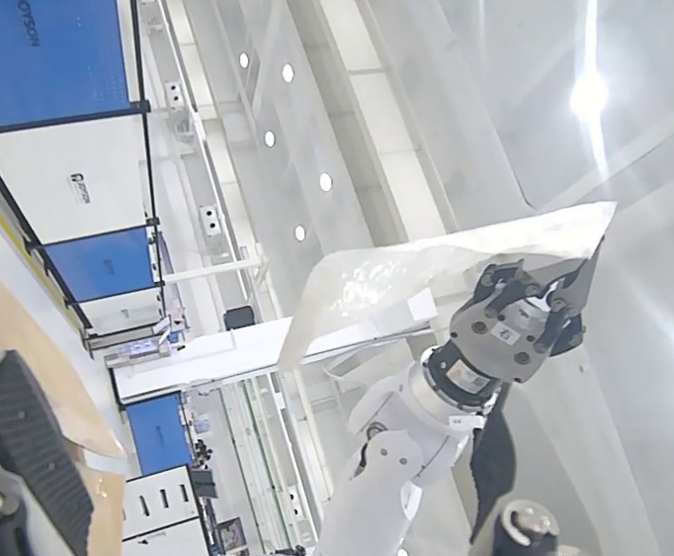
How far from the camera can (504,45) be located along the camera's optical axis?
522.1cm

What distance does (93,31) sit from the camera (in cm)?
241.9

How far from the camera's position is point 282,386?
23.676ft

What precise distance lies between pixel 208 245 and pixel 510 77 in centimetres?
410.5

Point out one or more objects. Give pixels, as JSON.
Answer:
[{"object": "bag", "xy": [405, 279]}]

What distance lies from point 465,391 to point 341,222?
635.6 centimetres

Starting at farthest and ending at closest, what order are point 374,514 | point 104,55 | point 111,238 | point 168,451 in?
1. point 168,451
2. point 111,238
3. point 104,55
4. point 374,514

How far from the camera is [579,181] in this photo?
15.988 ft

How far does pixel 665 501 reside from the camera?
447.3 cm

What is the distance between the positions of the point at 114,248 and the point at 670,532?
231.95 inches

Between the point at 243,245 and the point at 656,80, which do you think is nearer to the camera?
the point at 656,80

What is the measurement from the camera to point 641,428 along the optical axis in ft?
15.151

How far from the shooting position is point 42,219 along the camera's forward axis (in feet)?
11.473

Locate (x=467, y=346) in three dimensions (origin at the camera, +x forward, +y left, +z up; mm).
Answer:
(380, -101, -54)

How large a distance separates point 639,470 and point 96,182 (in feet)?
18.112

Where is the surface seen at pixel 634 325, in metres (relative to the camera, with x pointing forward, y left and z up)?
(4.586, -2.687, -0.452)

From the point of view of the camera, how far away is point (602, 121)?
182.28 inches
